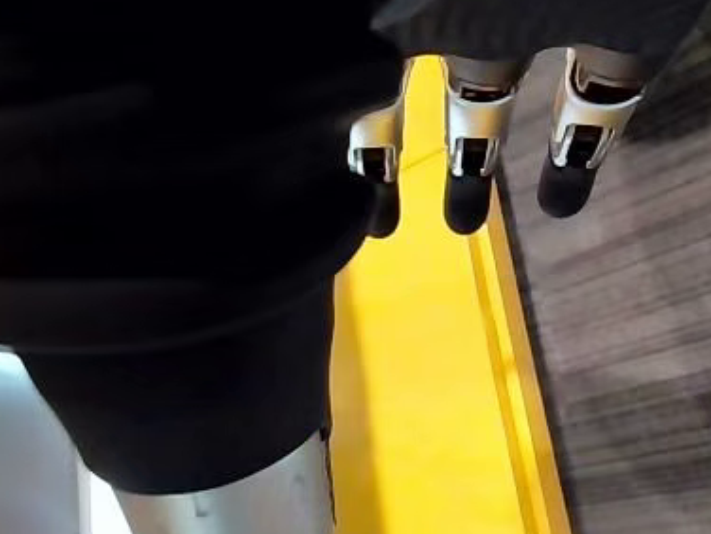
So how far away from us is pixel (x=679, y=154) in this picture?
A: 0.18m
B: 0.61m
C: 1.11m
D: 0.33m

B

Say how far pixel (x=522, y=35) is from the floor at (x=641, y=353).
A: 0.58m
B: 1.00m

A

Depth of the floor at (x=641, y=353) from the viewer?
A: 1.02m
B: 0.57m

B

depth from camera for pixel (x=405, y=360)
A: 0.75m
B: 1.67m
C: 0.50m
D: 1.12m

C

Based on this photo, what's the distance between pixel (x=362, y=368) and pixel (x=382, y=2)?
A: 1.02m
B: 0.49m

B

What's the camera depth reading for pixel (x=488, y=455)?
A: 0.77m
B: 0.44m

B

